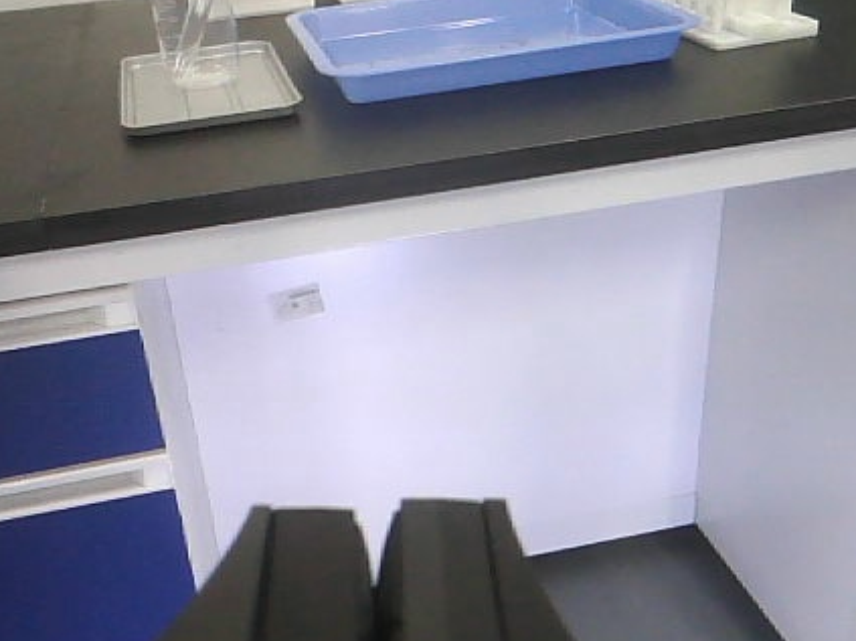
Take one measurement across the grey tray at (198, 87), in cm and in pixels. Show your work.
True span ≈ 14.4 cm
Opposite edges: (122, 98), (289, 75)
Apparent span = sqrt((289 - 122)^2 + (98 - 75)^2) = 169 px
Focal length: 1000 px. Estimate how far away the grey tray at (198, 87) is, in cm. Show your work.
Distance from the camera = focal length * true span / apparent span = 1000 * 14.4 / 169 = 85.2 cm
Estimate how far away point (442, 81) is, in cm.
80.7
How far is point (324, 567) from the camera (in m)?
0.106
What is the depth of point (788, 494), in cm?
112.4
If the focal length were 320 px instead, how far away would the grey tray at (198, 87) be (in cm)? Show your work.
Distance from the camera = focal length * true span / apparent span = 320 * 14.4 / 169 = 27.3 cm
